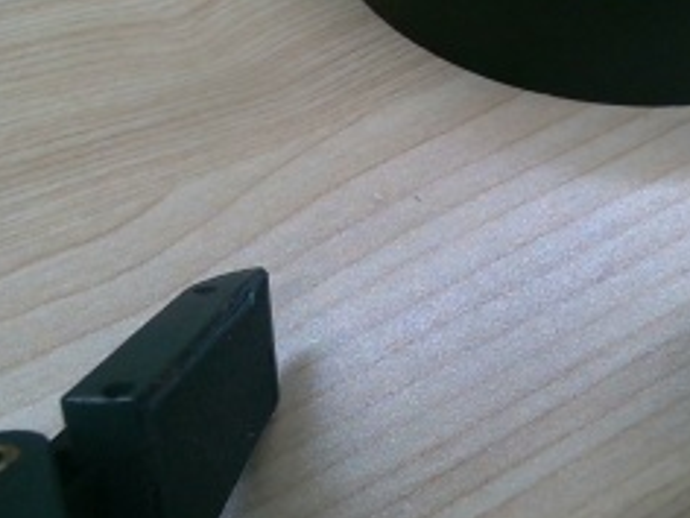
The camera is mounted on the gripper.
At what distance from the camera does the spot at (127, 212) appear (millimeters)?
134 mm.
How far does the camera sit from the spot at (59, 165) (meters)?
0.142 m.
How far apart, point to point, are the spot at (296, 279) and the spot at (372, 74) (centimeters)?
5.3 cm.
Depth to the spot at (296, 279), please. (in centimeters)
12.2 cm.
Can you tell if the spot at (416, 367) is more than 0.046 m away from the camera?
Yes.
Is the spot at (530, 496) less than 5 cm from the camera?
No.
